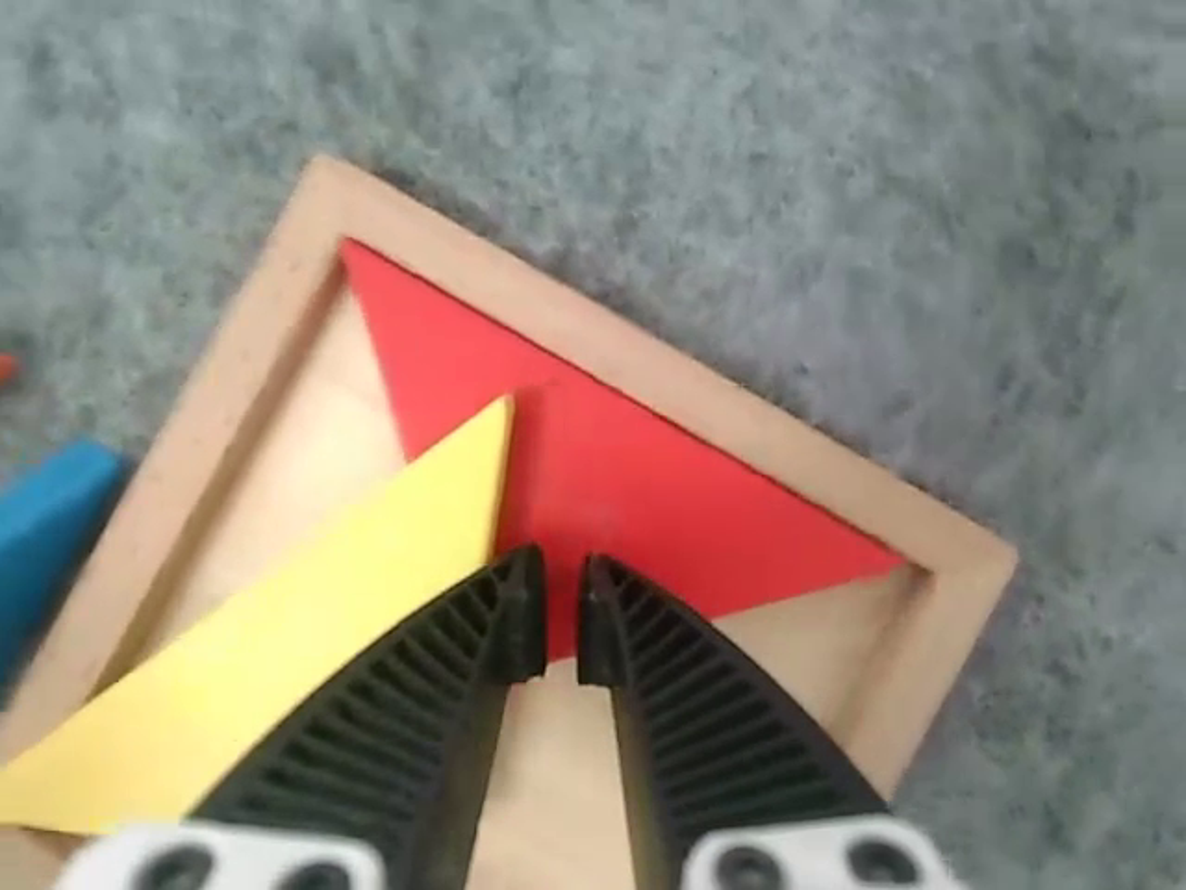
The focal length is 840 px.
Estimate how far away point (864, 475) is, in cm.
13.3
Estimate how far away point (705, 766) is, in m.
0.09
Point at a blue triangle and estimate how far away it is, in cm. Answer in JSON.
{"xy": [56, 505], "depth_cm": 13.0}
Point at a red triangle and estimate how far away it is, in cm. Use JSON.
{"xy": [603, 477], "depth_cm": 13.2}
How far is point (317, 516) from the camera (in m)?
0.14
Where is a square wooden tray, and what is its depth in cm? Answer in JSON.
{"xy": [278, 434], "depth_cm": 13.8}
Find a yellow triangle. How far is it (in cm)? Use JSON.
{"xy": [154, 742], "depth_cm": 12.8}
